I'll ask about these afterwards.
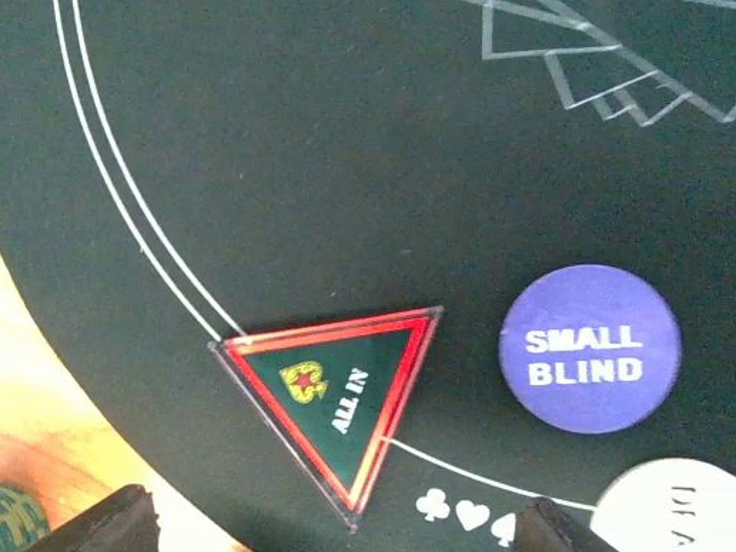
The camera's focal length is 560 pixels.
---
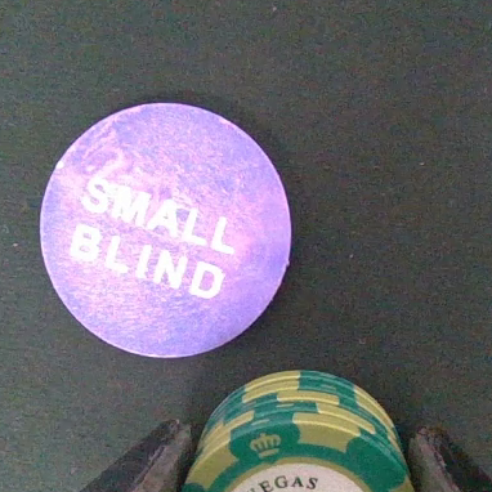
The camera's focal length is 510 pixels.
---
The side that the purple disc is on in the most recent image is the left.
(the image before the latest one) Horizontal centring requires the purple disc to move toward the left.
